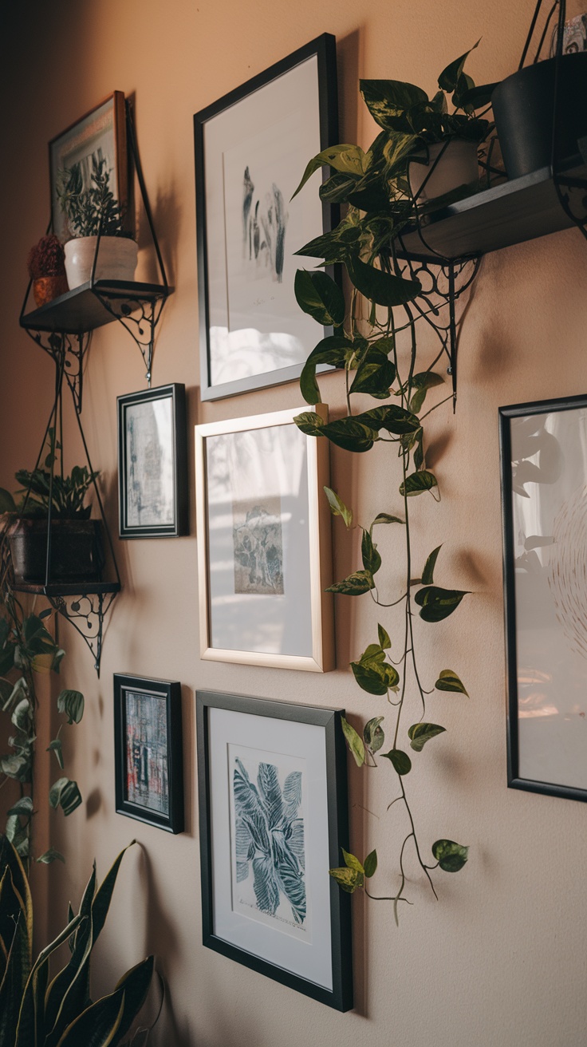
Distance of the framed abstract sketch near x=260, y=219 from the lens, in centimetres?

188.4 cm

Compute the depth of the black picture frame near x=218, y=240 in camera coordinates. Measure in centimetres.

196.9 cm

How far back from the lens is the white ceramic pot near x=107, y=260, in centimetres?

208.2 cm

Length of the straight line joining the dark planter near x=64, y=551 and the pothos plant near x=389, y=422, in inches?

33.0 in

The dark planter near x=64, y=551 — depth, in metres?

2.202 m

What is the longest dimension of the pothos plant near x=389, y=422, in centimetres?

100.8 cm

